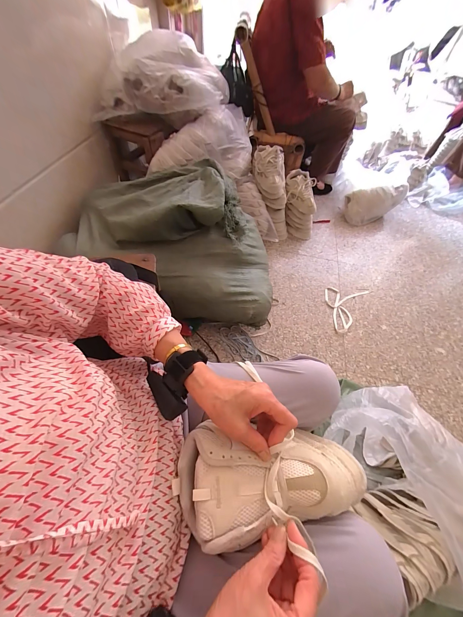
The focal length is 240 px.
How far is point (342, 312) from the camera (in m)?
1.12
